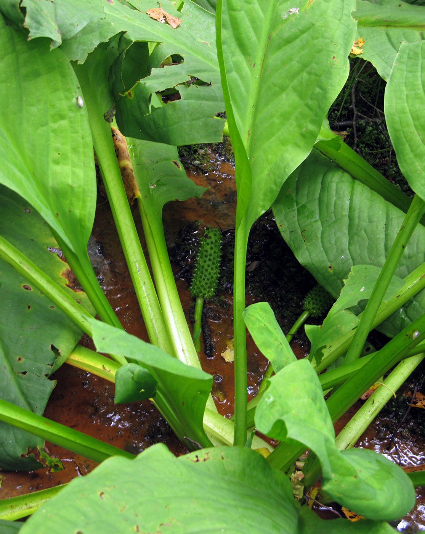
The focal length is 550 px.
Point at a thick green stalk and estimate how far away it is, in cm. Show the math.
Location: (119, 197)
Endpoints: (85, 62), (166, 351)
Size in the image = √((166 − 85)² + (351 − 62)²) = 300 px
Physical size ≈ 55.8 cm
Distance from the camera = focal length × physical size / size in the image = 550 × 55.8 / 300 = 102.3 cm
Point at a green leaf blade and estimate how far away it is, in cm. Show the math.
Location: (167, 376)
Endpoints: (93, 319), (205, 436)
Size in the image = √((205 − 93)² + (436 − 319)²) = 162 px
Physical size ≈ 20.6 cm
Distance from the camera = focal length × physical size / size in the image = 550 × 20.6 / 162 = 69.9 cm
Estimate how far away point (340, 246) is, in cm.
99.3
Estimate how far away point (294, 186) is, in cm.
104.6
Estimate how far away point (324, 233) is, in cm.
100.7
